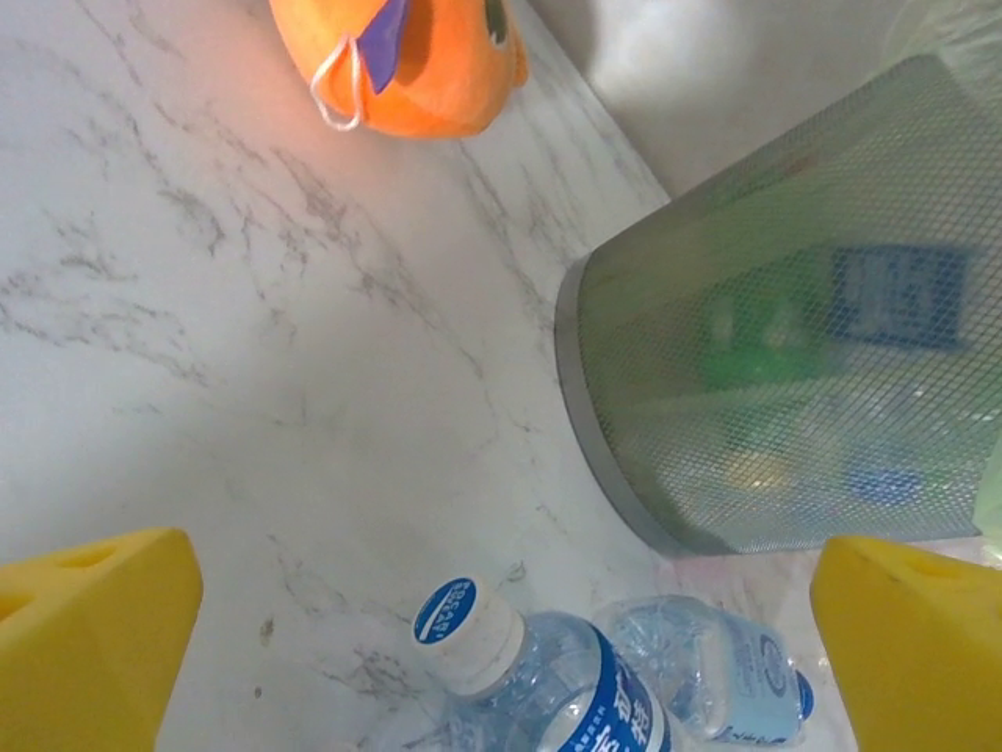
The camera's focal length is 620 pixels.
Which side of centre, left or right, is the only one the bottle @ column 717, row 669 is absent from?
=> left
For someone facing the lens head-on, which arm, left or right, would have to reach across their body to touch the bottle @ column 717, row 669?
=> right
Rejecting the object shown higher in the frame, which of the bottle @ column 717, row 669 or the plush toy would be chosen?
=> the bottle
